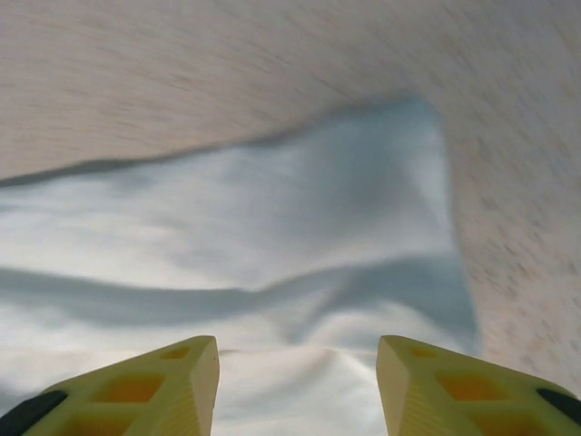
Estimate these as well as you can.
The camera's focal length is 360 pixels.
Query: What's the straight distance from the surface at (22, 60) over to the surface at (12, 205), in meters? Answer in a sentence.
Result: distance from the surface at (22, 60) to the surface at (12, 205) is roughly 0.090 m
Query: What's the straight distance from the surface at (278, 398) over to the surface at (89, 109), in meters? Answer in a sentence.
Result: distance from the surface at (278, 398) to the surface at (89, 109) is roughly 0.196 m
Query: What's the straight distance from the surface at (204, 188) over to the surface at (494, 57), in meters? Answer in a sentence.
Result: distance from the surface at (204, 188) to the surface at (494, 57) is roughly 0.156 m
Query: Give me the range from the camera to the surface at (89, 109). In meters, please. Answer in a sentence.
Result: From the lens, the surface at (89, 109) is about 0.208 m away.
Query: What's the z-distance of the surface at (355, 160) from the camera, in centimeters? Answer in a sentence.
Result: The range from the camera to the surface at (355, 160) is 17.7 cm.
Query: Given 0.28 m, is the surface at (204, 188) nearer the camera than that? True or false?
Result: true
